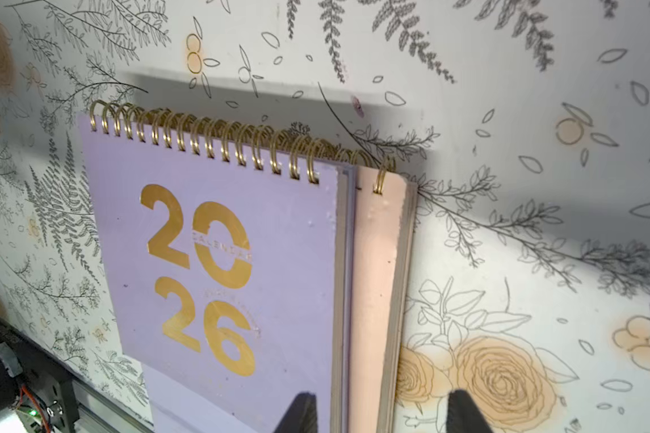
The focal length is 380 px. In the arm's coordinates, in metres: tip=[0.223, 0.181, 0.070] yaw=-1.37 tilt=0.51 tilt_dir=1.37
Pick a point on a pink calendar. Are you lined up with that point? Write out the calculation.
Pink calendar: at (374, 324)
Going straight down, the gripper lands at: (452, 295)
Gap right in the picture ~ -0.025 m
Gap up in the picture ~ -0.010 m
Picture right, in the arm's axes = (cos(yaw), sin(yaw)) = (cos(-1.37), sin(-1.37)) = (0.199, -0.980)
Picture up, in the arm's axes = (-sin(yaw), cos(yaw)) = (0.980, 0.199)
Move = gap right * picture right + gap up * picture up = -0.025 * (0.199, -0.980) + (-0.010) * (0.980, 0.199) = (-0.015, 0.023) m
Goal = tip + move = (0.223, 0.181) + (-0.015, 0.023) = (0.208, 0.204) m
Length of the move = sqrt((-0.015)**2 + 0.023**2) = 0.027 m
Lined up (within 0.02 m)? 0.027 >= 0.02, so no
